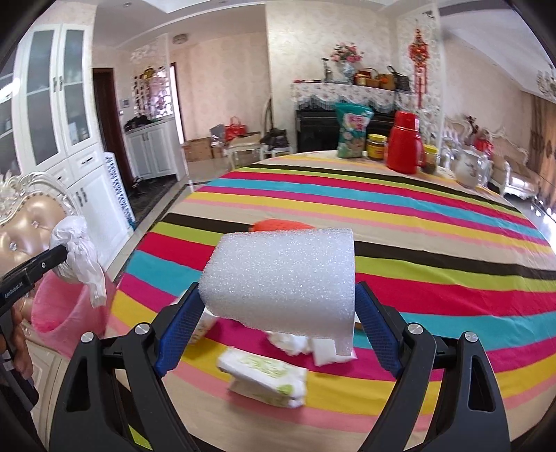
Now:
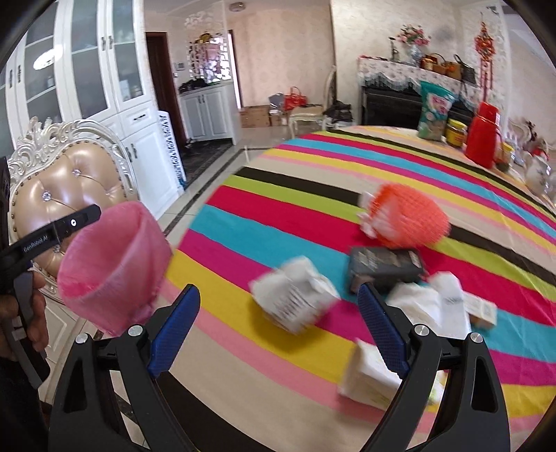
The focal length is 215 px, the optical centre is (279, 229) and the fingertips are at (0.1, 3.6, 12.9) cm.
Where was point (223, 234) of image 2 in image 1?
[147, 273]
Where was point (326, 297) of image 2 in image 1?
[206, 317]
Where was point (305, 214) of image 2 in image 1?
[208, 251]
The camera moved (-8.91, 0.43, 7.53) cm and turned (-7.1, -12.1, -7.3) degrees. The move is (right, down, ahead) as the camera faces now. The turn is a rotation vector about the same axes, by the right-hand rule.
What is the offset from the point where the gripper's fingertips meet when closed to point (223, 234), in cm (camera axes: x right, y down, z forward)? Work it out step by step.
Match in image 1: (147, 273)
Lens distortion: too large to triangulate
Estimated depth ≈ 31.5 cm
Right of the camera ≈ -8.4 cm
Down from the camera ≈ 0.7 cm
From the fingertips = (right, down, depth) - fingertips = (-8.4, 0.7, 31.5) - (0.1, 3.6, 12.9) = (-8.5, -2.9, 18.6) cm
Between the fingers? no
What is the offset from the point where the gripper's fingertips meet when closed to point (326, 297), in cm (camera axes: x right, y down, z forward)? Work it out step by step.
Match in image 1: (206, 317)
Lens distortion: too large to triangulate
Estimated depth ≈ 17.3 cm
Right of the camera ≈ 4.0 cm
Down from the camera ≈ 5.8 cm
From the fingertips = (right, down, depth) - fingertips = (4.0, 5.8, 17.3) - (0.1, 3.6, 12.9) = (3.9, 2.2, 4.4) cm
Between the fingers? no
